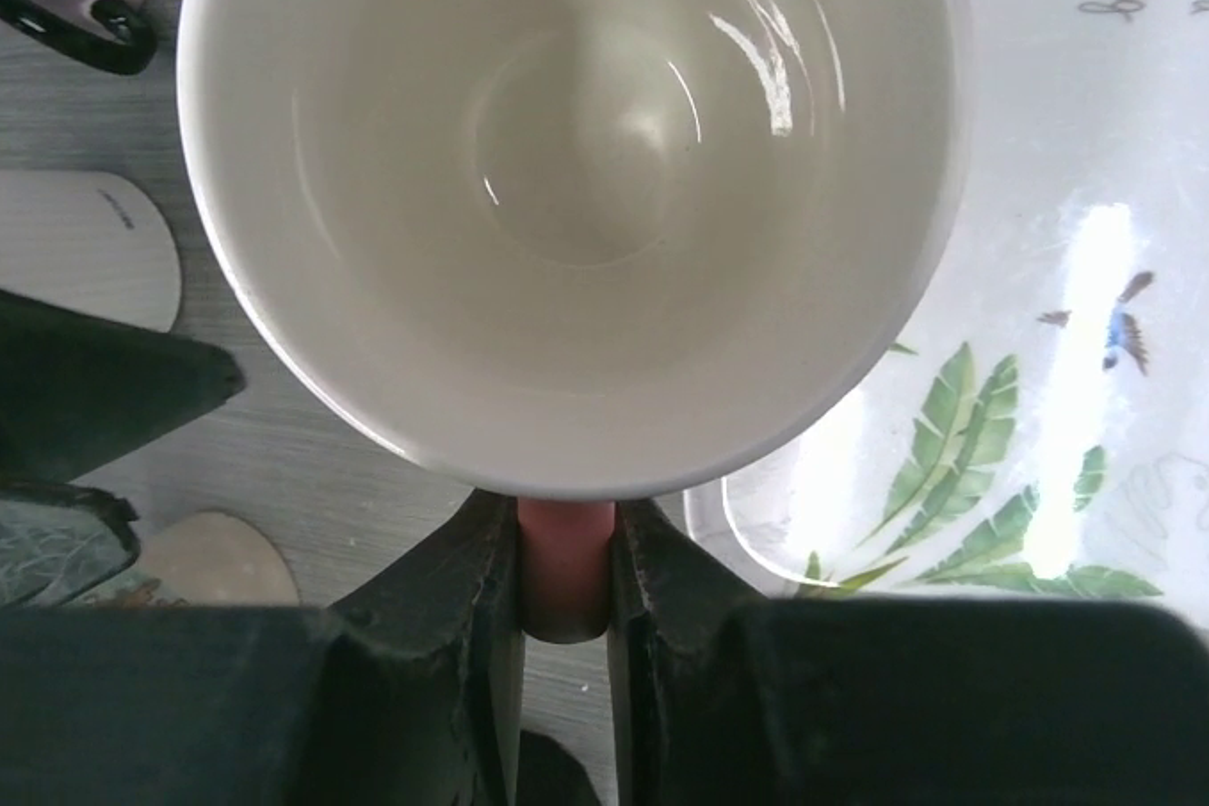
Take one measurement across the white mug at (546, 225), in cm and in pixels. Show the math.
True size ~ 7.8 cm
Endpoints: (207, 225), (948, 225)
Size in pixels = 948 - 207 = 741 px
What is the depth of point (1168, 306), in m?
0.227
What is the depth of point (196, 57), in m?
0.080
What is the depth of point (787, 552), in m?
0.287
